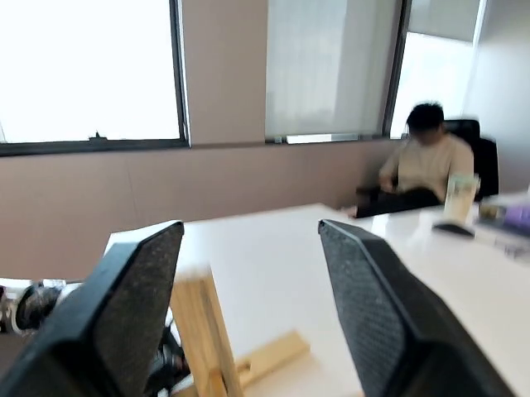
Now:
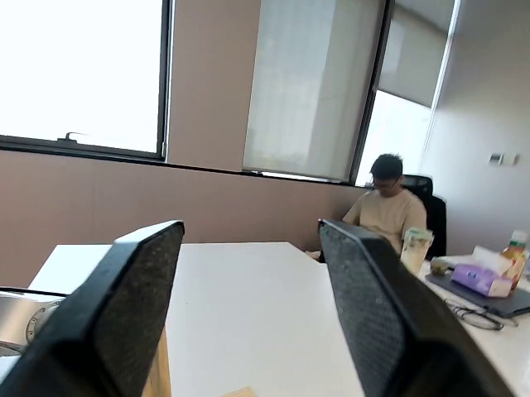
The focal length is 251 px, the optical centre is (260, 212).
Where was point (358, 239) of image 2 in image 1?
on the gripper
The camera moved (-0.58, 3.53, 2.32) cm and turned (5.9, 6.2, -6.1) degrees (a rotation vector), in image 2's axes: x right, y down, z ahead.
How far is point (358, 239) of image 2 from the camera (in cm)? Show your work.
Same point in image 1: it moves with the camera, so can't triangulate
Depth ≈ 7.5 cm
